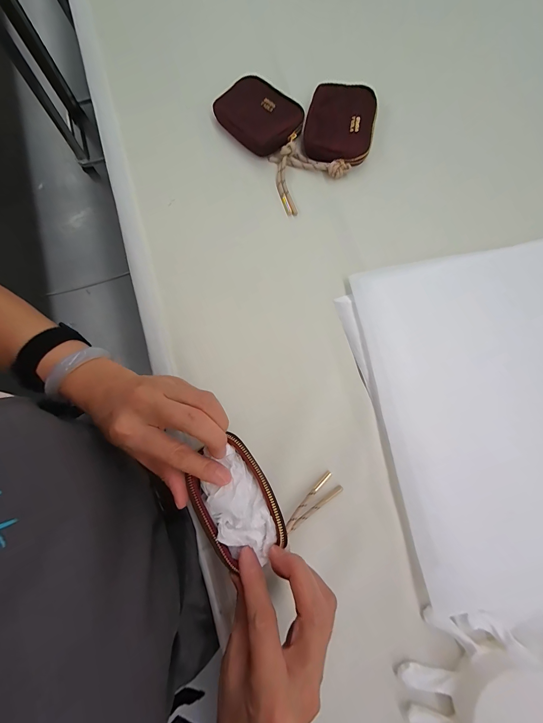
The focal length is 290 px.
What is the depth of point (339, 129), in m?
0.372
